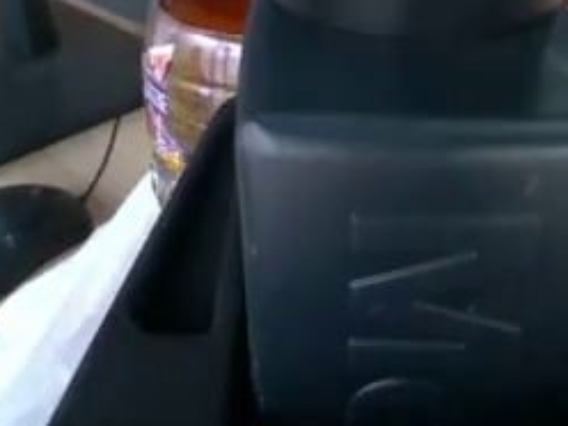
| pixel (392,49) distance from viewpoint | 6.7 cm. |
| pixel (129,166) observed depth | 43.4 cm. |
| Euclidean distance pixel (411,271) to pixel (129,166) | 38.3 cm. |
